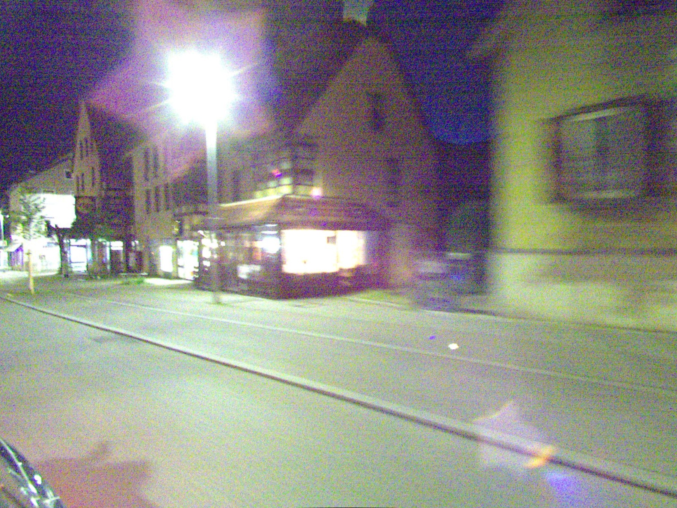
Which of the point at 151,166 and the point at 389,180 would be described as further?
the point at 151,166

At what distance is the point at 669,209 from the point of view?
6.31 metres

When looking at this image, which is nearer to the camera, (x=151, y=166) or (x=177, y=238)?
(x=177, y=238)

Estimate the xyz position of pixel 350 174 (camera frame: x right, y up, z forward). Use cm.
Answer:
(51, 330, 1806)

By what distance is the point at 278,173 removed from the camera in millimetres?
16958

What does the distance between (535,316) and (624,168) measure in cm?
286

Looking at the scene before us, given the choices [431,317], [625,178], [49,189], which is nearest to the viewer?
[625,178]

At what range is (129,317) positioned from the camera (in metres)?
11.7

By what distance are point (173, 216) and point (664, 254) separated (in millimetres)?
24936

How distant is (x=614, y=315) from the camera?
6.76 metres

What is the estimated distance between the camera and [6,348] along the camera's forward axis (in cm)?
804

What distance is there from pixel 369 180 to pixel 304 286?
681 centimetres

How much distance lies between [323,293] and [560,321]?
8.59 meters

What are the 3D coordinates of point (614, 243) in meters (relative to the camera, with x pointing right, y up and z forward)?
(4.53, 0.18, 6.80)

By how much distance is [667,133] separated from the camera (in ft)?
20.6

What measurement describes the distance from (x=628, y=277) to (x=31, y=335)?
1170 cm

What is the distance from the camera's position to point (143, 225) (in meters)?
30.4

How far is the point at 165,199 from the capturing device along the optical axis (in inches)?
1067

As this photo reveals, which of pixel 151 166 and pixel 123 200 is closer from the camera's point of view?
pixel 151 166

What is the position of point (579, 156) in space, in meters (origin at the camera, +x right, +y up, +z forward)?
(4.17, 1.63, 7.18)

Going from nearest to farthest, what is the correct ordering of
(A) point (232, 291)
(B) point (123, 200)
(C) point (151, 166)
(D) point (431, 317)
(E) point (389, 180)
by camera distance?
1. (D) point (431, 317)
2. (A) point (232, 291)
3. (E) point (389, 180)
4. (C) point (151, 166)
5. (B) point (123, 200)

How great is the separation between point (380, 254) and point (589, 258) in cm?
988

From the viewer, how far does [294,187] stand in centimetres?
1643
